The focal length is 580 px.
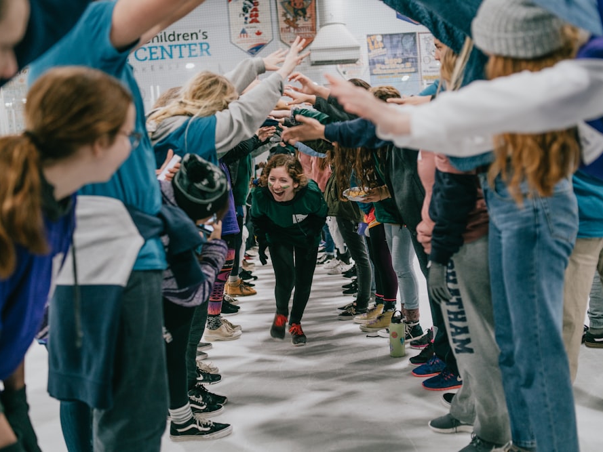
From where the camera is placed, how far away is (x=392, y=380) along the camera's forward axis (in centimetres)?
299

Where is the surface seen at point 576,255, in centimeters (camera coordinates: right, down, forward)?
(95, 10, 198)

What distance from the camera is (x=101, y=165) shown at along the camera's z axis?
1.13 m

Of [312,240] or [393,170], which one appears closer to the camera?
[393,170]

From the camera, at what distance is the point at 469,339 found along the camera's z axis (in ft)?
6.31

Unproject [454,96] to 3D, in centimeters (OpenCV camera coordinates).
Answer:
(27, -23, 102)

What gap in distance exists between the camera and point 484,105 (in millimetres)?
981

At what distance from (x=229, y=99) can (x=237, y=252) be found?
3020 millimetres

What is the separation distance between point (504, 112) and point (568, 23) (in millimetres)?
299

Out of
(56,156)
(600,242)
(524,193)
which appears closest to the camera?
(56,156)

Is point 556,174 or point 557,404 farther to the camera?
point 557,404

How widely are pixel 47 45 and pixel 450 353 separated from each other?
2.25 m

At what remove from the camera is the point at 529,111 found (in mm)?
975

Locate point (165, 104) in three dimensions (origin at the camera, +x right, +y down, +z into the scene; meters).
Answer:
(-0.66, -0.59, 2.83)

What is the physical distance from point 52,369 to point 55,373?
0.05 feet

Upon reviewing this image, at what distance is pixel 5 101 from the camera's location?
5.37 meters

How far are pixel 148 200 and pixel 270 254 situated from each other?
7.89 feet

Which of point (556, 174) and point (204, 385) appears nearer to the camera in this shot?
point (556, 174)

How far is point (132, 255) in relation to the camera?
1.38 m

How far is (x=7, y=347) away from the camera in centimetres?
108

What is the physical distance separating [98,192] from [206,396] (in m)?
1.61

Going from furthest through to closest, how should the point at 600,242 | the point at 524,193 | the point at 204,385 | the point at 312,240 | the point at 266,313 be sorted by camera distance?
1. the point at 266,313
2. the point at 312,240
3. the point at 204,385
4. the point at 600,242
5. the point at 524,193

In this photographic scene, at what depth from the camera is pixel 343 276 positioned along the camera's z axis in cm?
633
